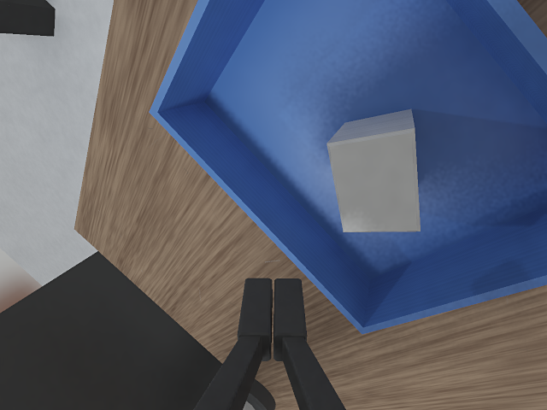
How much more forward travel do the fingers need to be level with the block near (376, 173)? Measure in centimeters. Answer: about 3.2 cm
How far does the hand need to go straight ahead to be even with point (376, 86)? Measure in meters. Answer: about 0.079 m
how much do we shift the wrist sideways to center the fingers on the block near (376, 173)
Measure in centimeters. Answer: 4.1 cm right
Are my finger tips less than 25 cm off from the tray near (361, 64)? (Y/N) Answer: Y
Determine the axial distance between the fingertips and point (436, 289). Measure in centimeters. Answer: about 2.9 cm
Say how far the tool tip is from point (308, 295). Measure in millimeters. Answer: about 141 mm
